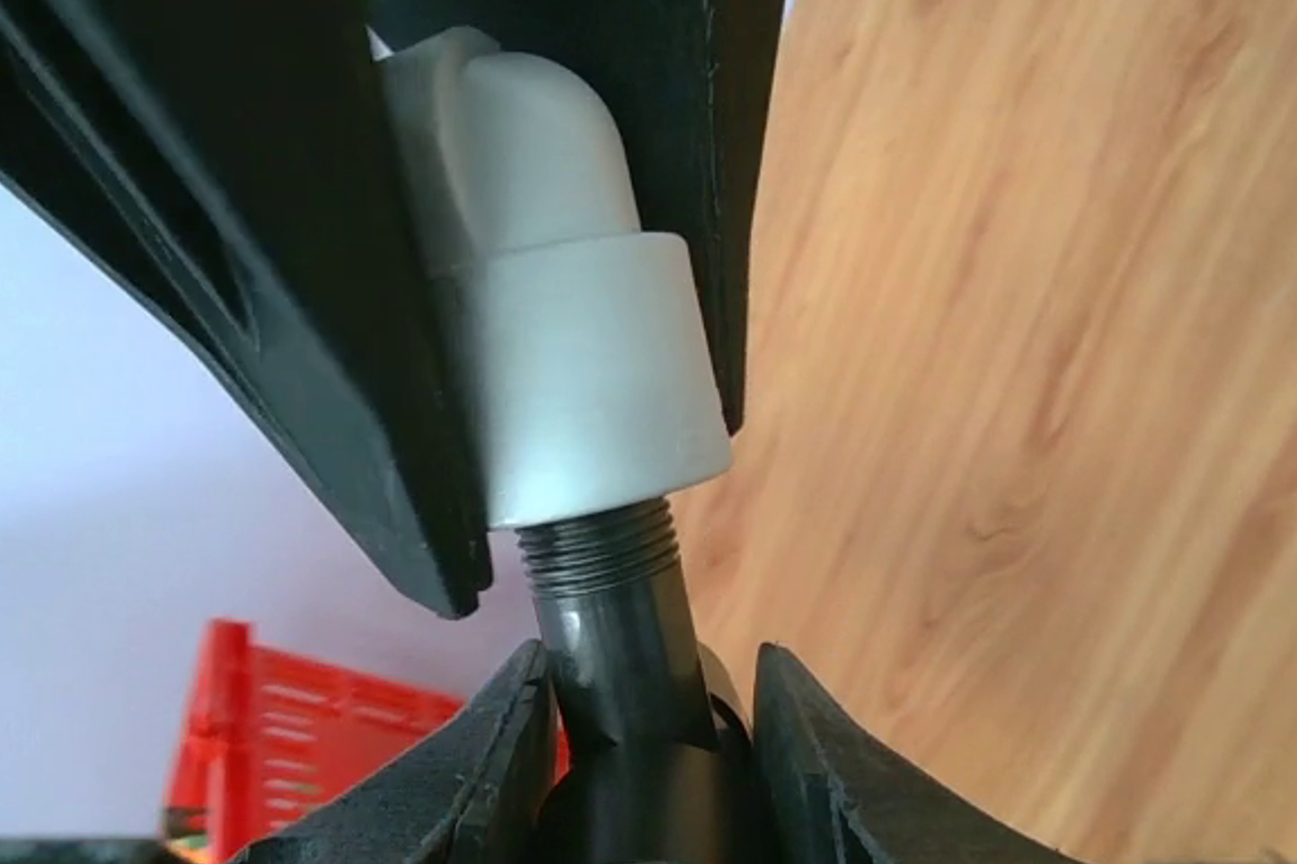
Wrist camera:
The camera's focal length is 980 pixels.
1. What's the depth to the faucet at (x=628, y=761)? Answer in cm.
9.5 centimeters
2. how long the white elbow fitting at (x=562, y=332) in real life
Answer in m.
0.050 meters
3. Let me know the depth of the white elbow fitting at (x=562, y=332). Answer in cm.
10.3 centimeters
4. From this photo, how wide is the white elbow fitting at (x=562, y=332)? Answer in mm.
27 millimeters
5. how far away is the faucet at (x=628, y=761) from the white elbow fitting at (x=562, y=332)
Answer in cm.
4.5 centimeters
